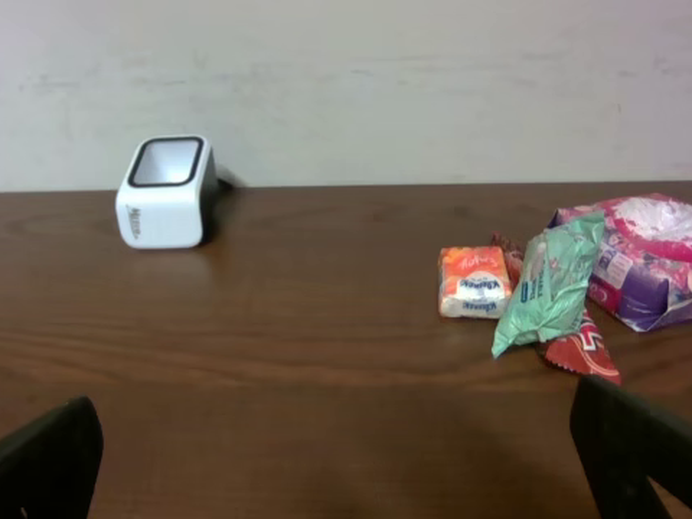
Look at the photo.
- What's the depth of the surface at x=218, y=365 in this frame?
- 34.0 cm
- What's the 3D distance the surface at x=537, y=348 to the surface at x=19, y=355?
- 39.5 cm
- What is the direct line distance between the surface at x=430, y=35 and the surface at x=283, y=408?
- 42.7 cm
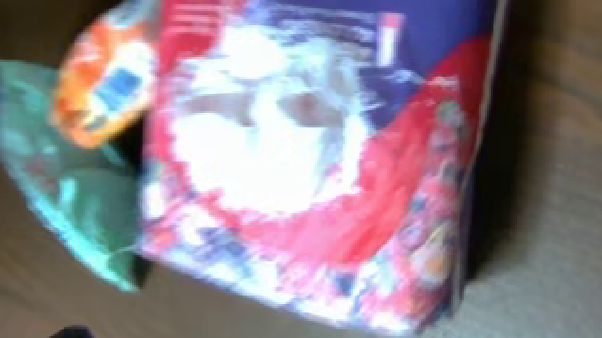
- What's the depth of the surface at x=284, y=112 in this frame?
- 18.9 cm
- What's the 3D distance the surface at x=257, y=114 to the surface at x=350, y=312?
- 6.8 cm
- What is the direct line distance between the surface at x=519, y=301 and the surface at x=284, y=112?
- 10.9 cm
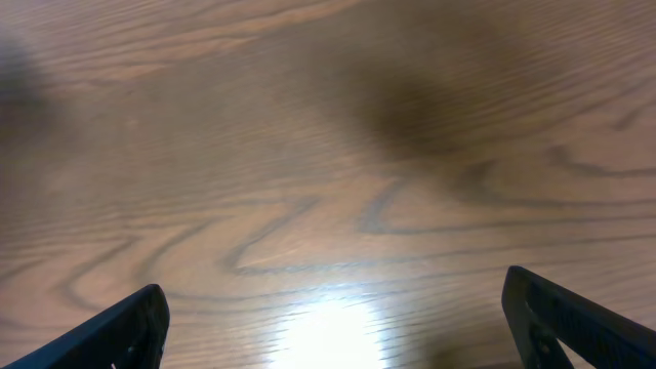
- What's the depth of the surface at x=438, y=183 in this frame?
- 29.4 cm
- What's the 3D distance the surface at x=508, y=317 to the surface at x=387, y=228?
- 20.7 cm
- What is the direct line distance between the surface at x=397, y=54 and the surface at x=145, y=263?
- 32.6 cm
